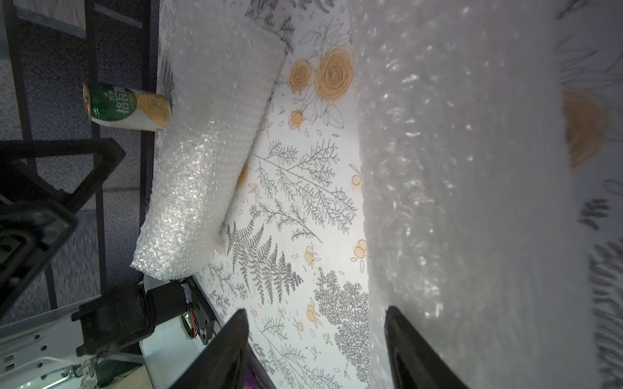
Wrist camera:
fingertip-to-bubble wrap at (x=228, y=57) distance - 20.1 centimetres
